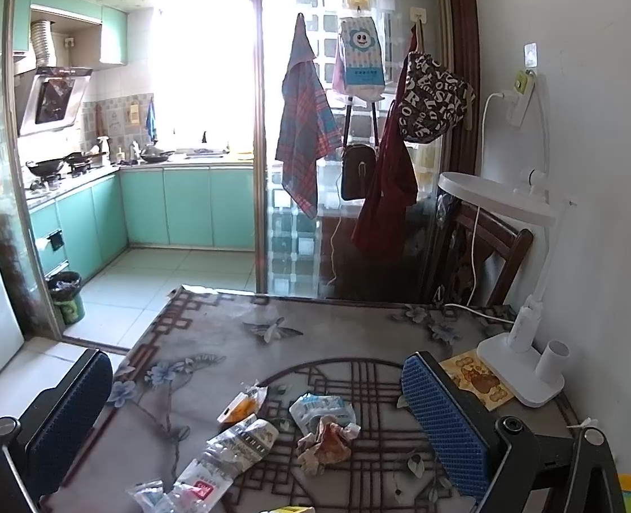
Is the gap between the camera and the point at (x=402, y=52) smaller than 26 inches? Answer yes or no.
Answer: No
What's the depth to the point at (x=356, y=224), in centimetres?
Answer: It's roughly 119.7 centimetres from the lens.
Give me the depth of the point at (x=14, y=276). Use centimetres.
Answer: About 143.4 centimetres from the camera.
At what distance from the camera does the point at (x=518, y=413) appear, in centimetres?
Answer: Maybe 50.9 centimetres.
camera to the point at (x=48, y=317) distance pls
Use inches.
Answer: Approximately 60.7 inches.
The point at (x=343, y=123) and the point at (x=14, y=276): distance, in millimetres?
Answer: Looks like 1935 millimetres.
